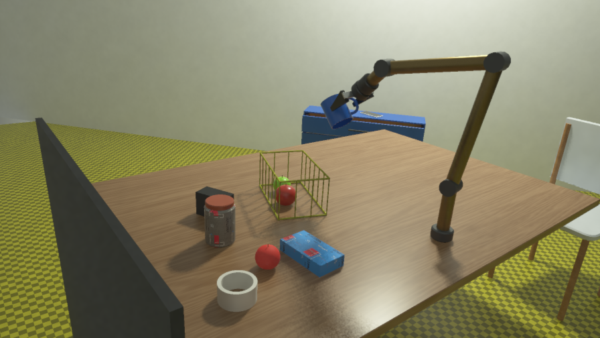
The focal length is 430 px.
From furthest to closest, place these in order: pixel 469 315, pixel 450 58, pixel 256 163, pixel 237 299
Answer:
pixel 469 315 → pixel 256 163 → pixel 450 58 → pixel 237 299

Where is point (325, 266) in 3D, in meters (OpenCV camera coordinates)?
(0.068, 0.256, 1.118)

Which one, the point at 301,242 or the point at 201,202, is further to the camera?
the point at 201,202

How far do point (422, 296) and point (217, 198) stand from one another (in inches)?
24.01

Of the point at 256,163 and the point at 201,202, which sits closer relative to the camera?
the point at 201,202

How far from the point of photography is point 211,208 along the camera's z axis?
1.184 m

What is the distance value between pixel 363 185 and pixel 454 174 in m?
0.511

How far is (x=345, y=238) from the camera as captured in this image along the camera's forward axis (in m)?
1.313

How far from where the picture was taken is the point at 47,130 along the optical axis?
131.2 cm

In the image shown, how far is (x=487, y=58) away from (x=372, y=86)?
1.122ft

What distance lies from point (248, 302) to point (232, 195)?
0.469m

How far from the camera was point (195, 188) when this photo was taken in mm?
1604

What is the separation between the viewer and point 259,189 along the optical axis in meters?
1.628

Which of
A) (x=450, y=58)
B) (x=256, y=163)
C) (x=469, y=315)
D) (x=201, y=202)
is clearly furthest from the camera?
(x=469, y=315)

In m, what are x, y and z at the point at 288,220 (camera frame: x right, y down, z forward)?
(-0.036, 0.169, 1.406)

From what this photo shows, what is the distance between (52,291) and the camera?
201.8cm

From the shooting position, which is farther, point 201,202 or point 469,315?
point 469,315

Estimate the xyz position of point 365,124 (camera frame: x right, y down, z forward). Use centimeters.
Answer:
(43.6, -29.7, 284.6)

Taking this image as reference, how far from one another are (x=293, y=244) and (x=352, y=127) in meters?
1.788

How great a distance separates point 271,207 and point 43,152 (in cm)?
77.5

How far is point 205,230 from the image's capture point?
1.221 metres

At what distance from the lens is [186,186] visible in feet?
5.305

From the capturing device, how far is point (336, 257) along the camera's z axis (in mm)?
1145
